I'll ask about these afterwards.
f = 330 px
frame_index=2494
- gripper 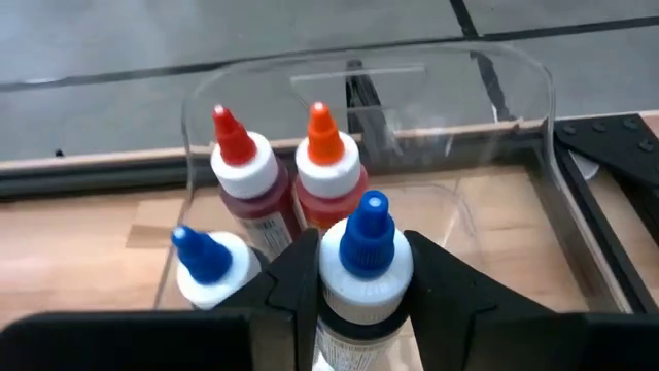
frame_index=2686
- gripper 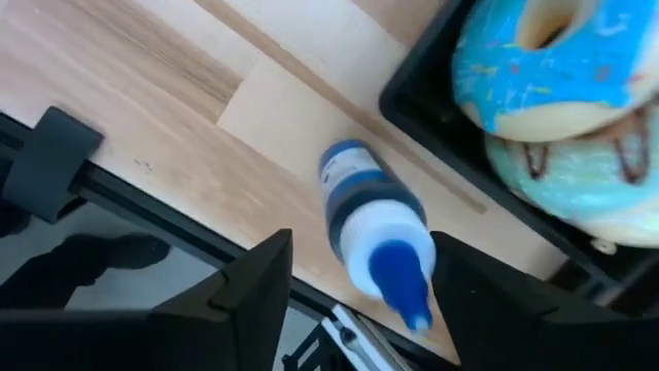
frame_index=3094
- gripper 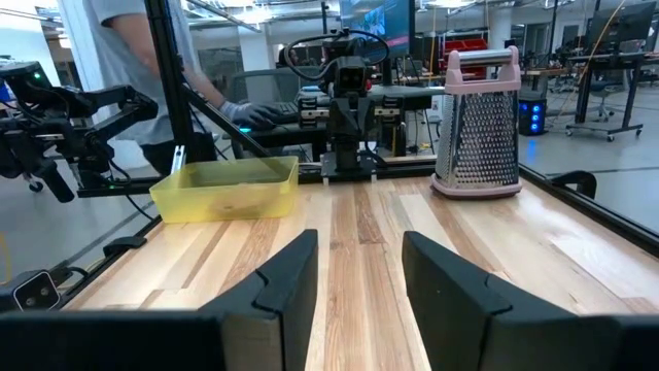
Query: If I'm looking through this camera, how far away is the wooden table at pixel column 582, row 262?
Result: about 41 centimeters
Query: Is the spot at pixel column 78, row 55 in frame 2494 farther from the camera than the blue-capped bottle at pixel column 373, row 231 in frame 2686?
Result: yep
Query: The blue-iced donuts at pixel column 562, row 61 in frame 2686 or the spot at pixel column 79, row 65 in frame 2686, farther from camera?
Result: the spot at pixel column 79, row 65 in frame 2686
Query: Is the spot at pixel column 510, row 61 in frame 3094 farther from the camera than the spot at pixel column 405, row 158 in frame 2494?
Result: yep
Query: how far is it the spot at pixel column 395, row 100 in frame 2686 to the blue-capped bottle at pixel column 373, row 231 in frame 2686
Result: about 5 centimeters
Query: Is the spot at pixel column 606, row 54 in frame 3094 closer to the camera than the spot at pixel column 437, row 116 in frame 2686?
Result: nope
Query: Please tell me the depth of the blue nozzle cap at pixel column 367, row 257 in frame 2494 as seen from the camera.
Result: about 8 centimeters
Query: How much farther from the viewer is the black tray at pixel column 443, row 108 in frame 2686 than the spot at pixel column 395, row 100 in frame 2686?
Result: about 5 centimeters
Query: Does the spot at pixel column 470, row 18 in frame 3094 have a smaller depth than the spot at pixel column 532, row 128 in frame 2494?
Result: nope
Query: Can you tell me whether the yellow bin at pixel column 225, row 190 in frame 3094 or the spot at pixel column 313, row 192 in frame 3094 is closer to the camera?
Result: the yellow bin at pixel column 225, row 190 in frame 3094
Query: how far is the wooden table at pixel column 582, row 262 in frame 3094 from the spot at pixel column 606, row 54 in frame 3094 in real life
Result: about 504 centimeters
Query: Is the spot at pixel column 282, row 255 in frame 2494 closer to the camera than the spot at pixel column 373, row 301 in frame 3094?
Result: yep
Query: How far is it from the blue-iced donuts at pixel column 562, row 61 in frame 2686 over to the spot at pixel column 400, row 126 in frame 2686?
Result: about 6 centimeters
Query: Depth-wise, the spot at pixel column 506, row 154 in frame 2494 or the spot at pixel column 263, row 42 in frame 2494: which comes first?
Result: the spot at pixel column 506, row 154 in frame 2494
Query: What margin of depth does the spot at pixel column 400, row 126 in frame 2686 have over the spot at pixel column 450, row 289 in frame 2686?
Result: about 4 centimeters
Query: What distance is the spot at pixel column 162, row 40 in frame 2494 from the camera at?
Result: about 199 centimeters
